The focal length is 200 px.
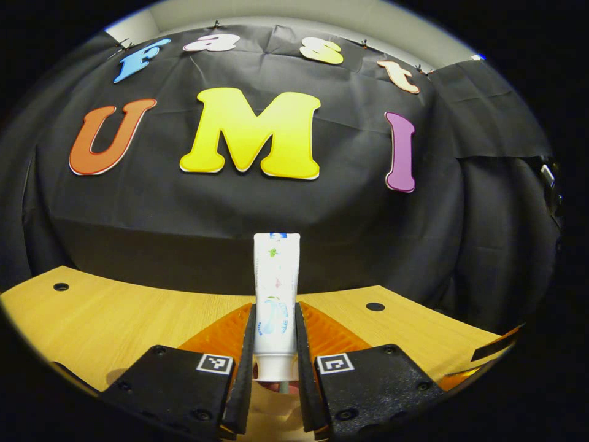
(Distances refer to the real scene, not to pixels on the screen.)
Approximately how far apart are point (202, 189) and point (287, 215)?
0.672ft

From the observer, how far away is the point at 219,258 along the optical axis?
1.299 ft

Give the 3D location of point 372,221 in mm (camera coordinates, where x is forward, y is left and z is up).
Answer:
(508, -217, -2)

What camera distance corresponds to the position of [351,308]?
37.9 centimetres

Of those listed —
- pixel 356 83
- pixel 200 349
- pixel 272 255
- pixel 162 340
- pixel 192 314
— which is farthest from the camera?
pixel 356 83

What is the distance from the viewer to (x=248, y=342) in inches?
3.29

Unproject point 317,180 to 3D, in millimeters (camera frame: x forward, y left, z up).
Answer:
(465, -57, 113)

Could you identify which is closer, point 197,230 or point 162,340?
point 162,340

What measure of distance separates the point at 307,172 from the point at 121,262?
535mm

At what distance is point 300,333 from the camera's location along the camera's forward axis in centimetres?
9.5

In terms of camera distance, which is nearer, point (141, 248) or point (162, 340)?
point (162, 340)

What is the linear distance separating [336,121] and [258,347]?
0.590 m

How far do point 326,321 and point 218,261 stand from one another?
34.4cm

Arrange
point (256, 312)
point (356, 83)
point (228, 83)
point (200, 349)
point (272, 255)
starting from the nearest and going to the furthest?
1. point (200, 349)
2. point (256, 312)
3. point (272, 255)
4. point (228, 83)
5. point (356, 83)

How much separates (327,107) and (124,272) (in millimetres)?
759

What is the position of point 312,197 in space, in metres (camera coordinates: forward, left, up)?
(0.458, -0.044, 0.064)

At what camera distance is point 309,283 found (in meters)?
0.458

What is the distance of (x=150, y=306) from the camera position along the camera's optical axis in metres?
0.292

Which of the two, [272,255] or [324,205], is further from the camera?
[324,205]

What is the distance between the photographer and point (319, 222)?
1.510 feet

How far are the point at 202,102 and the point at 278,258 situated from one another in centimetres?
53.2

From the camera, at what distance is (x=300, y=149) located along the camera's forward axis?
45.7 centimetres

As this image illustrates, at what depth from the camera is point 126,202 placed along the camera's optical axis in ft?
1.091
